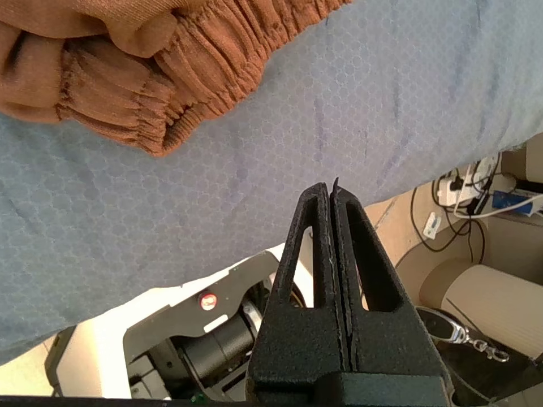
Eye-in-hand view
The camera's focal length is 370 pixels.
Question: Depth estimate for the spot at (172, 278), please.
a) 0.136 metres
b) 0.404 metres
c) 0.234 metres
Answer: c

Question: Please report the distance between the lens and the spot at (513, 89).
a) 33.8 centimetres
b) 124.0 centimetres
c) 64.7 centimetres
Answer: a

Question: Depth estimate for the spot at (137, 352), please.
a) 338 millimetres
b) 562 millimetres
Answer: b

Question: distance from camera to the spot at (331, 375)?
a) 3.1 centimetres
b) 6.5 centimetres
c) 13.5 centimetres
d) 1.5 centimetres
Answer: b

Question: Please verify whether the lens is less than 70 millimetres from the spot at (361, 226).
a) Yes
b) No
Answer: b

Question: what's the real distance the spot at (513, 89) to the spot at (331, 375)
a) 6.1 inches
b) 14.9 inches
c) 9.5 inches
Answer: b

